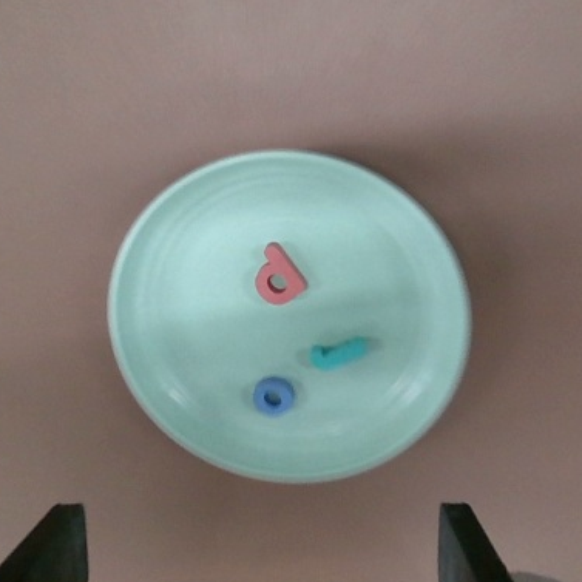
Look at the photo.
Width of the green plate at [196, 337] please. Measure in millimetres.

199 millimetres

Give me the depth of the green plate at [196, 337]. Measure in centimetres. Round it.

36 centimetres

